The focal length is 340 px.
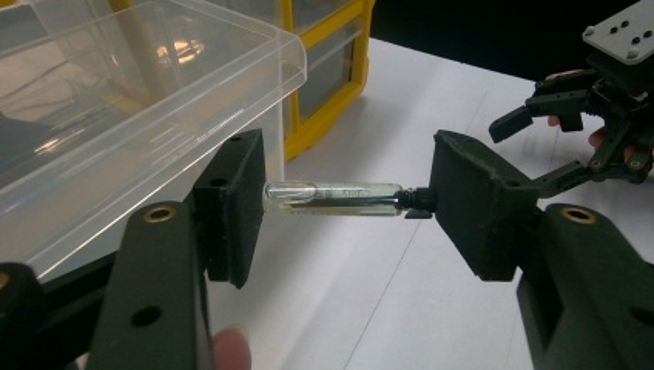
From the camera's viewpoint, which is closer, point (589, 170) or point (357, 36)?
point (589, 170)

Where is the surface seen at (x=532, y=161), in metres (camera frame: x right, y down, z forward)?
(0.226, -0.027, 0.366)

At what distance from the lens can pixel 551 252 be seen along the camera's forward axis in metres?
0.069

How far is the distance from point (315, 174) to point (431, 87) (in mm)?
231

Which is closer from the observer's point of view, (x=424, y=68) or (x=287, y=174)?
(x=287, y=174)

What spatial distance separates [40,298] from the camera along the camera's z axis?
0.207 feet

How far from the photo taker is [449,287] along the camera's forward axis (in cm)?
26.5

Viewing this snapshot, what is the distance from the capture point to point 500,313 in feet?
0.824

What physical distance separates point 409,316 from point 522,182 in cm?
19.8

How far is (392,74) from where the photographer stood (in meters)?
0.480

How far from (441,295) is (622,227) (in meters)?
0.196

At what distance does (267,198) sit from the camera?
95mm

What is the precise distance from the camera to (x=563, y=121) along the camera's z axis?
333 millimetres

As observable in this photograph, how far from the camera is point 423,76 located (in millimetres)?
480

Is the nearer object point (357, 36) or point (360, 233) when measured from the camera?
point (360, 233)

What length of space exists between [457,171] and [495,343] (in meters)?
0.204

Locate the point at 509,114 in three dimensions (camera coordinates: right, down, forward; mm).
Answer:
(189, -73, 345)
